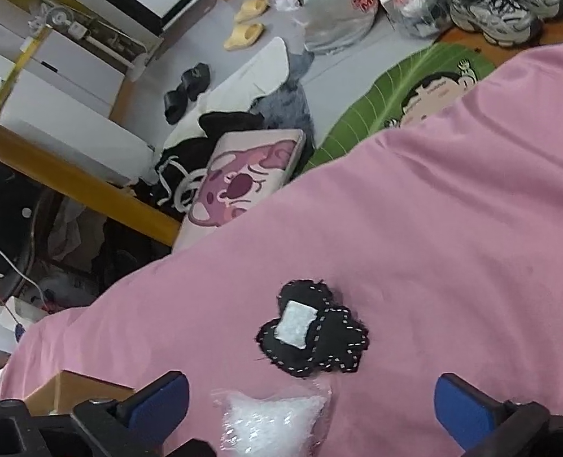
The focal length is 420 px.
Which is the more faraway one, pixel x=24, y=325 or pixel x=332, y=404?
pixel x=24, y=325
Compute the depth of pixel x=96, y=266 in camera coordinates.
about 131 cm
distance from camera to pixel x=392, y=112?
about 90 cm
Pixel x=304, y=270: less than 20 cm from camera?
no
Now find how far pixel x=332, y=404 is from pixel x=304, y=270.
about 9 cm
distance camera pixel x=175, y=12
about 261 cm
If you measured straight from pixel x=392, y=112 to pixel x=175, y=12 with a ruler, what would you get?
about 235 cm
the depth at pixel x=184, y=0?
about 255 cm
